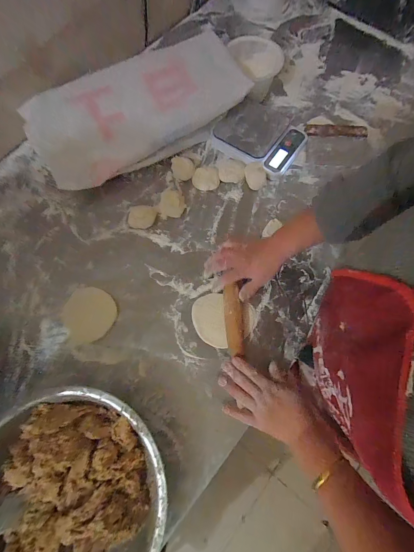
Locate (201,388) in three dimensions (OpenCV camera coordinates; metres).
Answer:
(-0.009, 0.202, 0.445)

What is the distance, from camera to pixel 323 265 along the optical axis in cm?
50.5

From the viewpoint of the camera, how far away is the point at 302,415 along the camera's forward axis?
0.377 metres

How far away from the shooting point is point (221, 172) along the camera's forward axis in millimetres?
562

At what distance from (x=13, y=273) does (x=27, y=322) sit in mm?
111

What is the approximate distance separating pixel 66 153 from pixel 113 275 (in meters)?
0.277

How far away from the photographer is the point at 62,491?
354 millimetres

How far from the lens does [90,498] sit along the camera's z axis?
1.166 feet

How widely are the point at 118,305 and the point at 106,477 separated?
273 mm

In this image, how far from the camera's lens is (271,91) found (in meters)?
0.623

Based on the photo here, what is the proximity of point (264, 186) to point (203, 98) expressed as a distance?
9.33 inches

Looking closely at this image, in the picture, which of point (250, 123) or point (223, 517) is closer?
point (250, 123)

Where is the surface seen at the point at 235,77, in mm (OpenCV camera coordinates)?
(61, -425, 529)

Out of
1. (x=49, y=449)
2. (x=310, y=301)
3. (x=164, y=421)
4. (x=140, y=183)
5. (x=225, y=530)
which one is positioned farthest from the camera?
(x=225, y=530)

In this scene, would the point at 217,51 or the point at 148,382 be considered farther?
the point at 217,51

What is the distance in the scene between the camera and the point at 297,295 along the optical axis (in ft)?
1.615

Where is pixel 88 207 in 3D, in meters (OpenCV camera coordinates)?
(-0.258, -0.149, 0.540)

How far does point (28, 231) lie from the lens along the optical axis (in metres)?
0.533

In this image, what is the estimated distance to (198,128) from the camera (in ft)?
1.835

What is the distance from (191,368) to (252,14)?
0.992 m

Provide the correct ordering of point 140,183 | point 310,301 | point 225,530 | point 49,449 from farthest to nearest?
1. point 225,530
2. point 140,183
3. point 310,301
4. point 49,449

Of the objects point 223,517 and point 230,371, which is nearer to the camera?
point 230,371

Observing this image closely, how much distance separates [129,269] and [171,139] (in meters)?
0.312
